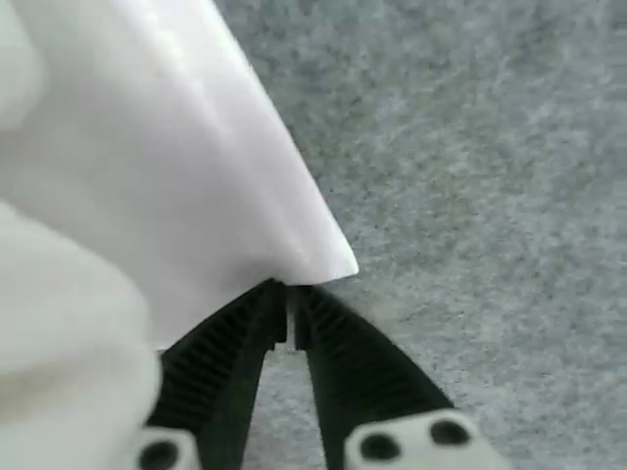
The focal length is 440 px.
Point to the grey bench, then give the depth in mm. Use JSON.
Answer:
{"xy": [470, 148], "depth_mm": 95}

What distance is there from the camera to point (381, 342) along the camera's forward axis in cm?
10.3

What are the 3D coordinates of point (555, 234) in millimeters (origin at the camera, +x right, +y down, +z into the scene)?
(61, 1, 109)

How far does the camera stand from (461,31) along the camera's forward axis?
0.267 ft

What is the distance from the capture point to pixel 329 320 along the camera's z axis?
112 mm

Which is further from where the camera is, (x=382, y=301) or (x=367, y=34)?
(x=382, y=301)

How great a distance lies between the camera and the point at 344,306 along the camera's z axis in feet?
0.382

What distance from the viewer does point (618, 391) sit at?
147 mm

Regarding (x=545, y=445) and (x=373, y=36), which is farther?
(x=545, y=445)

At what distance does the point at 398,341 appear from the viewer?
135 millimetres

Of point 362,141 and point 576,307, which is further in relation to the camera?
point 576,307

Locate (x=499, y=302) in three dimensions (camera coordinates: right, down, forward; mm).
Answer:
(53, 20, 124)

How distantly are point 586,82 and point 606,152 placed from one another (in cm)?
1.8

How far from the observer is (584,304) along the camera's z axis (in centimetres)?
12.3

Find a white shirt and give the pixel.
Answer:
(148, 148)

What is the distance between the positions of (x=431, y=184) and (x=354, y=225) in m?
0.021

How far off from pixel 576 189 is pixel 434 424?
6.2 centimetres

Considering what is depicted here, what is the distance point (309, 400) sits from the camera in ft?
0.511

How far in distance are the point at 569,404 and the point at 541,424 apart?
1.4 centimetres
